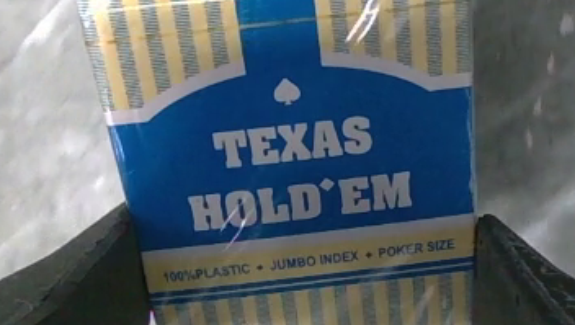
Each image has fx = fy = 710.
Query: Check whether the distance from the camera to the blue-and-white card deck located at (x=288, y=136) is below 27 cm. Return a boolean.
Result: true
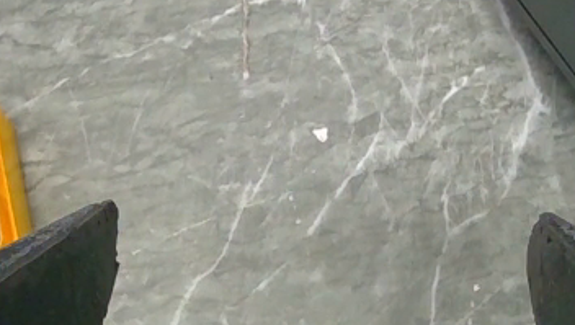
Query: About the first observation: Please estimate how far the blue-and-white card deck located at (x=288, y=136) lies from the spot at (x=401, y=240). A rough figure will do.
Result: About 3 cm apart.
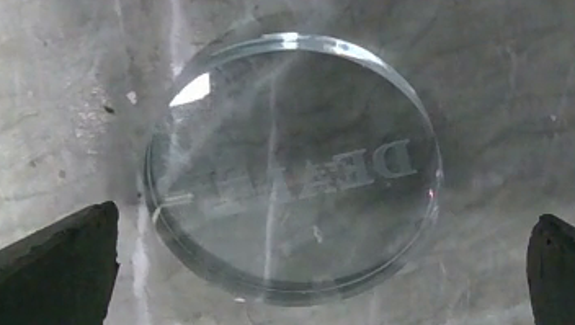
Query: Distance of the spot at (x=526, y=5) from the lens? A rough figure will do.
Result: It's 14 cm away.
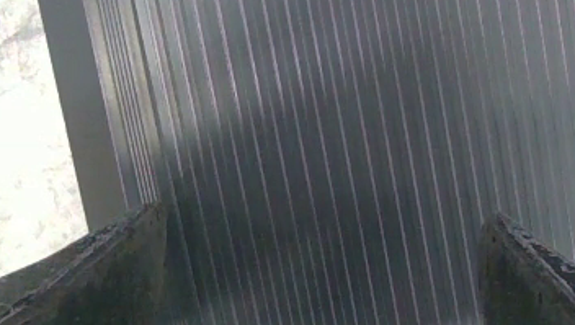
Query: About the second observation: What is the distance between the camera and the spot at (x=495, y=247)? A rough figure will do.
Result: About 41 cm from the camera.
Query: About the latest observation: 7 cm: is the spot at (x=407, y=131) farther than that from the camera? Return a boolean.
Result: true
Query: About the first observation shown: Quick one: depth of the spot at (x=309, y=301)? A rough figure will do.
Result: Roughly 14 cm.
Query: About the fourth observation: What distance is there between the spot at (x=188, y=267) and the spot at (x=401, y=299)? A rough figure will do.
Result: Estimated: 5 cm.
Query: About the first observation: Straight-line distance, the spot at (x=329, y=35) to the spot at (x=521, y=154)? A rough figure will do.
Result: ~8 cm
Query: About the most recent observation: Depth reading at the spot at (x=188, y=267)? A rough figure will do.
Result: 16 cm.
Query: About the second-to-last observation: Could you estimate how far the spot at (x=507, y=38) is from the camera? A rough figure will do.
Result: 14 cm from the camera.
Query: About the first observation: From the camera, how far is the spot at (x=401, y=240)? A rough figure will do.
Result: Maybe 13 cm.
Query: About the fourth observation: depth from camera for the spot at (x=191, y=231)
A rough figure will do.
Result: Depth: 16 cm.
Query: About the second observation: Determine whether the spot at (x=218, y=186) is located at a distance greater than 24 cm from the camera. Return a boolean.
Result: true
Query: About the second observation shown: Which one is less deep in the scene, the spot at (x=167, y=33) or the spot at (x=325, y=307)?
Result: The spot at (x=325, y=307), I think.
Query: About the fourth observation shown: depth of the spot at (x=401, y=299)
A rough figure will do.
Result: Looks like 17 cm.
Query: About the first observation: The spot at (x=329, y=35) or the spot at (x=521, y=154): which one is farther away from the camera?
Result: The spot at (x=521, y=154) lies farther out.
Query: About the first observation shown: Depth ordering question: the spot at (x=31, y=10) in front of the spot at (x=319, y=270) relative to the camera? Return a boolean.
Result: false
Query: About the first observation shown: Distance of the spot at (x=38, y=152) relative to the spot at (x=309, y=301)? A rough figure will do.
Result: About 9 cm, straight-line.
